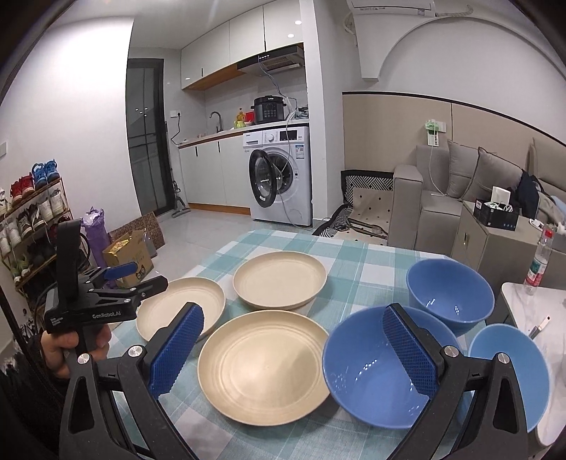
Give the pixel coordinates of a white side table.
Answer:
(538, 311)

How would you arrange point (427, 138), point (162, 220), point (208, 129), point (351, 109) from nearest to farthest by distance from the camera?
point (427, 138)
point (351, 109)
point (162, 220)
point (208, 129)

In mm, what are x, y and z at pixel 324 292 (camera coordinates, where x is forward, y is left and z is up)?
(426, -63, -98)

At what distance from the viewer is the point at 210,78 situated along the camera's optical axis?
6.195ft

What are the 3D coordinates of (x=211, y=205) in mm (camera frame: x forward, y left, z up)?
(2448, 986, 462)

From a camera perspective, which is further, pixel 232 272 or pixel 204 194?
pixel 204 194

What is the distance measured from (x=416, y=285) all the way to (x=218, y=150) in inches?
87.65

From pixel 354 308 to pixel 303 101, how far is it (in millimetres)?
2185

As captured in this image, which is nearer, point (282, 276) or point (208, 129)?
point (282, 276)

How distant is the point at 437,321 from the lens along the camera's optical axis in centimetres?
21.9

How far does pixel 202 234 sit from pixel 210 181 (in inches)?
29.39

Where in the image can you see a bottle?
[538,262]

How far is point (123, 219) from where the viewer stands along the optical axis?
1381 millimetres

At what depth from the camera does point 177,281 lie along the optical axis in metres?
0.434

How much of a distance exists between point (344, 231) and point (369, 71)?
59.87 inches

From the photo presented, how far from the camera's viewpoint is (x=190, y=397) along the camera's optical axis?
22.2cm

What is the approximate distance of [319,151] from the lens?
1530mm

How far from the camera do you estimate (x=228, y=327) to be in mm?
321

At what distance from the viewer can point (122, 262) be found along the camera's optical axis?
1047 millimetres
